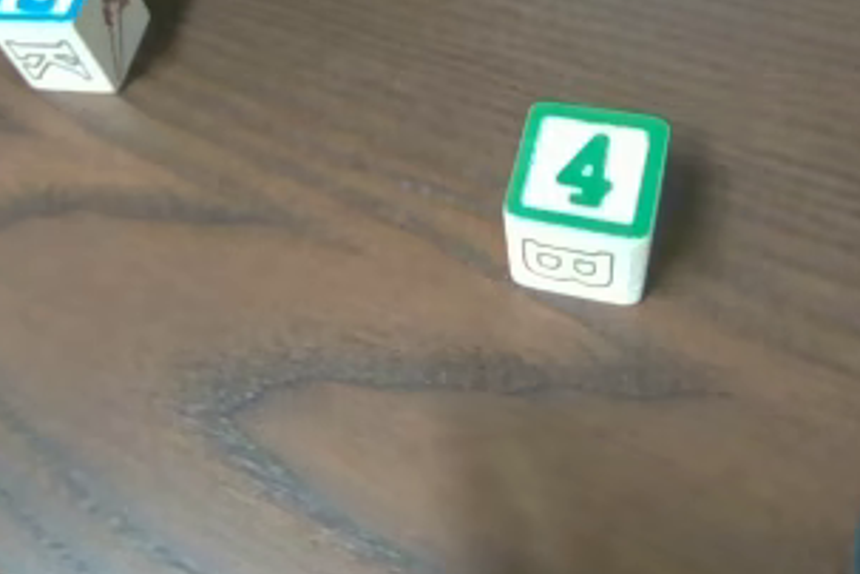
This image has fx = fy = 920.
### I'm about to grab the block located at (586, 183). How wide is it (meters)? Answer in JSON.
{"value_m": 0.029}

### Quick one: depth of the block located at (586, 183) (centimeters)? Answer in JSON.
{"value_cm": 18.7}

